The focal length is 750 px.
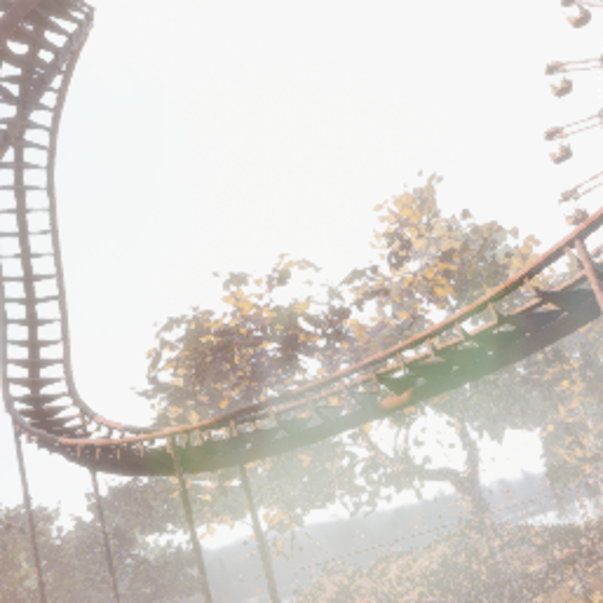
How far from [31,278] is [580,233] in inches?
861

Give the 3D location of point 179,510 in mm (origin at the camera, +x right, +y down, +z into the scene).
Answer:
(-11971, 20928, 74103)

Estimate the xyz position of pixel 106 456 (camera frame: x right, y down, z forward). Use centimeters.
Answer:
(-522, 424, 2028)

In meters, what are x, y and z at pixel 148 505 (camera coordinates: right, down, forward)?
(-15.22, 20.77, 75.33)

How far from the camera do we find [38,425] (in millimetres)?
24462

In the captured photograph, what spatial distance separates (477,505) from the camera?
5999 cm

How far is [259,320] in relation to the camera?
52.7 metres

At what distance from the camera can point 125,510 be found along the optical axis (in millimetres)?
76000

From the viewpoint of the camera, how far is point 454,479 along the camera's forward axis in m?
59.5

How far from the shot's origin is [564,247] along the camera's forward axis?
40.0 feet

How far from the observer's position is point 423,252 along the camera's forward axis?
71.7 metres

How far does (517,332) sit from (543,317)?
0.96 m

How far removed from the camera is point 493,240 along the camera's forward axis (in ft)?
214

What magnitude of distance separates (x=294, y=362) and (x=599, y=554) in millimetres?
27984

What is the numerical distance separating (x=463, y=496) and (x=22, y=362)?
43178 millimetres

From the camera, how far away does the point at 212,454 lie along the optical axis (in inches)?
724
